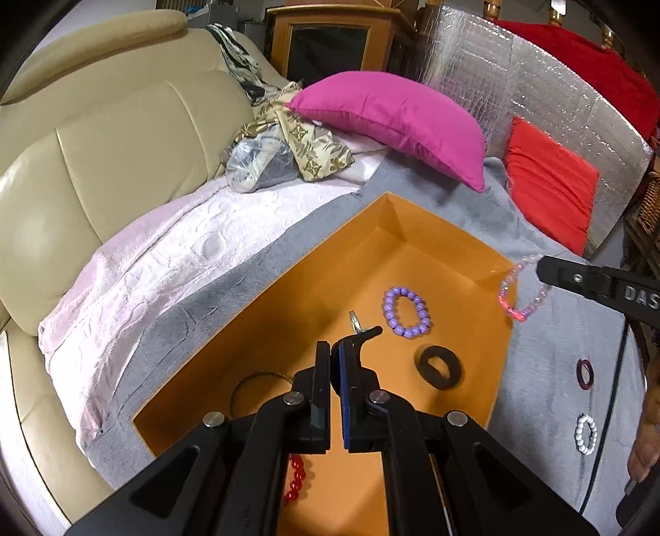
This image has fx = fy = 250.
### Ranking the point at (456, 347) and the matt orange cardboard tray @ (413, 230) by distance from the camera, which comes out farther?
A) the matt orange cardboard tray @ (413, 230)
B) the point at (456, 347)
A)

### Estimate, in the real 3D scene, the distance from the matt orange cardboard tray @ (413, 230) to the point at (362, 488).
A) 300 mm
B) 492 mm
A)

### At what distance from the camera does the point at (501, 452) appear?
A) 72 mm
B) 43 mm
B)

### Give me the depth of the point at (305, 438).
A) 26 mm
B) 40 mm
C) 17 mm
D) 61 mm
D)

